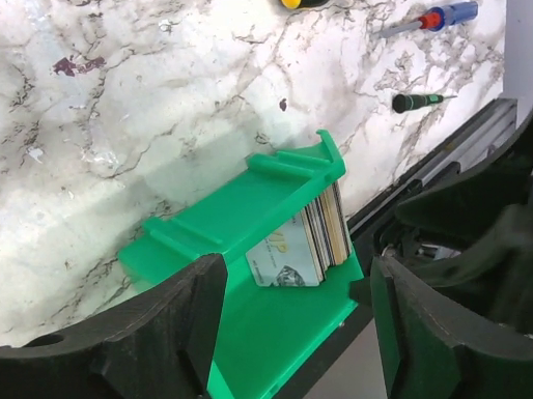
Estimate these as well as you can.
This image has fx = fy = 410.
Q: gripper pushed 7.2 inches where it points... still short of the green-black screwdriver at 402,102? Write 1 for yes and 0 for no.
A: 1
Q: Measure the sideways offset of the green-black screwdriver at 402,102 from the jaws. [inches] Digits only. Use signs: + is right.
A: +3.8
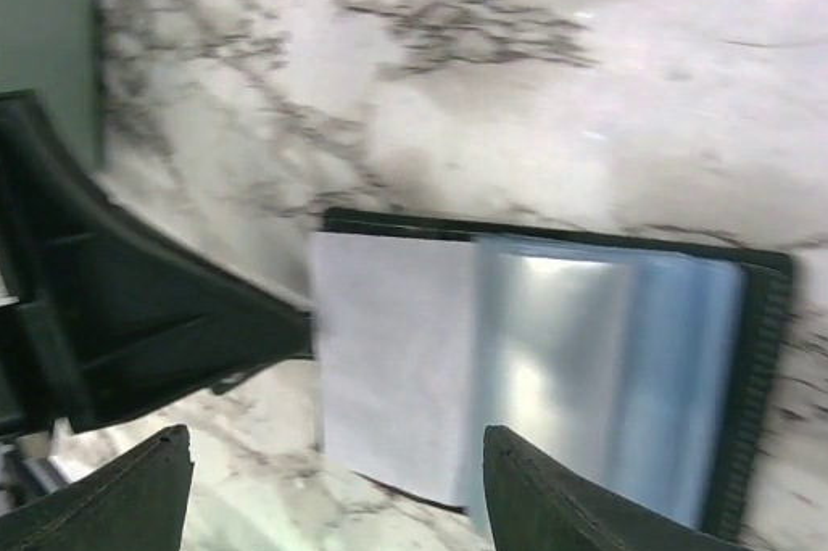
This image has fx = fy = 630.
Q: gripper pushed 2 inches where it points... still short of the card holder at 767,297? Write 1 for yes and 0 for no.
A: 0
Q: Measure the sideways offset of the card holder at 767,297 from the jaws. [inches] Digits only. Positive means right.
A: +4.2
